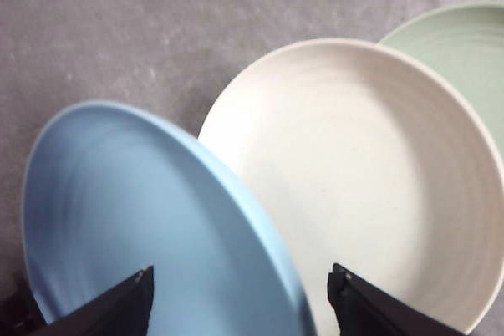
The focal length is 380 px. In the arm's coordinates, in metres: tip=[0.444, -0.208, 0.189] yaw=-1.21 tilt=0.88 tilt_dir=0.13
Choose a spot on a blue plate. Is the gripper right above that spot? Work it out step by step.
Blue plate: at (178, 276)
Spot straight below the gripper: (219, 303)
Error right in the image ≈ -0.017 m
Error up in the image ≈ 0.016 m
Image right, in the arm's axes = (cos(yaw), sin(yaw)) = (cos(-1.21), sin(-1.21)) = (0.353, -0.936)
Image up, in the arm's axes = (-sin(yaw), cos(yaw)) = (0.936, 0.353)
Move = error right * image right + error up * image up = -0.017 * (0.353, -0.936) + 0.016 * (0.936, 0.353) = (0.009, 0.022) m
Goal = tip + move = (0.444, -0.208) + (0.009, 0.022) = (0.453, -0.186) m
Distance to move = sqrt(0.009^2 + 0.022^2) = 0.024 m
Lined up (within 0.02 m)? 0.024 >= 0.02, so no
